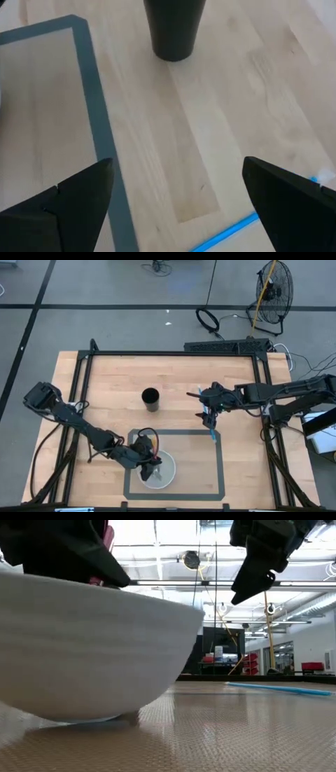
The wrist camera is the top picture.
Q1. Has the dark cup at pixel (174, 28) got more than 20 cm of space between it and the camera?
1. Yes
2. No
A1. 1. Yes

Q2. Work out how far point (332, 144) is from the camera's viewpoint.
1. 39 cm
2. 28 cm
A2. 2. 28 cm

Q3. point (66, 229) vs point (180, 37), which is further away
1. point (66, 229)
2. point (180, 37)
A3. 2. point (180, 37)

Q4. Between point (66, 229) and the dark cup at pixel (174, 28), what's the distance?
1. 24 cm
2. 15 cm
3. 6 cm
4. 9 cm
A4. 1. 24 cm

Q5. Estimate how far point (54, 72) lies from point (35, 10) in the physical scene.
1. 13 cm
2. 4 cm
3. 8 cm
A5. 1. 13 cm

